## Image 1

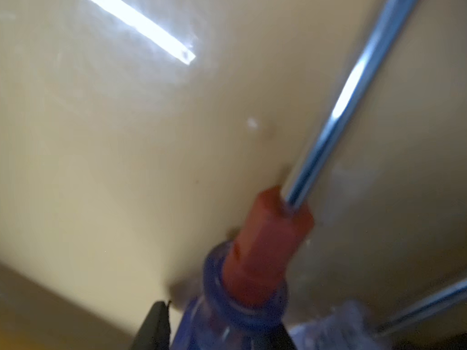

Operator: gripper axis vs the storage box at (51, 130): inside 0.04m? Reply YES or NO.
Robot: NO
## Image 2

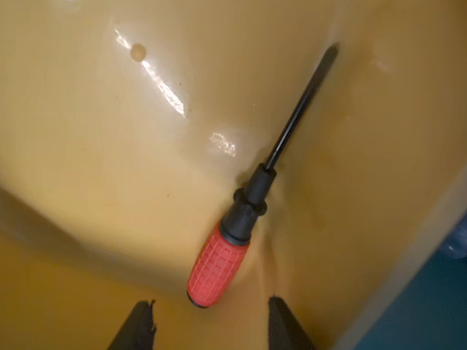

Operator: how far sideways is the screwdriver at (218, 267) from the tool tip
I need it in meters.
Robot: right by 0.006m
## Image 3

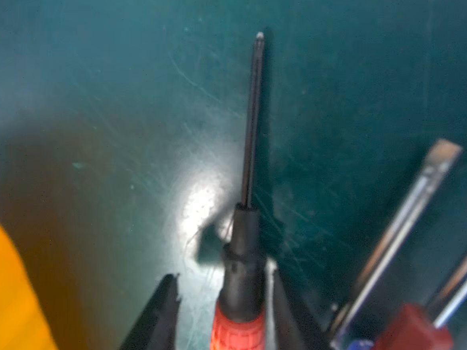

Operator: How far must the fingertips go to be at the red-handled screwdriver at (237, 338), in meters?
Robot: 0.012m
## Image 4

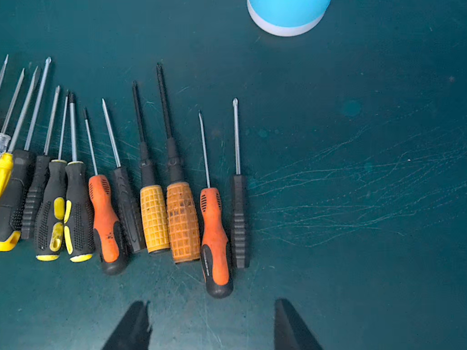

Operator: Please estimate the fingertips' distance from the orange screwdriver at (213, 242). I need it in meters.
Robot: 0.166m
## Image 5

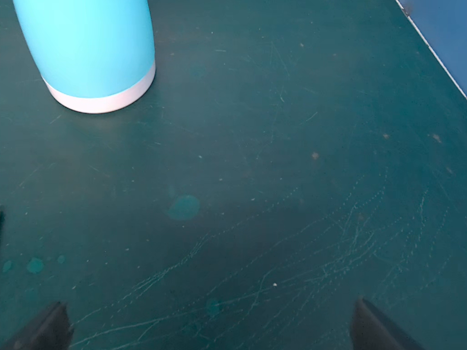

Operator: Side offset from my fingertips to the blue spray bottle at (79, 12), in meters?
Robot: left by 0.071m
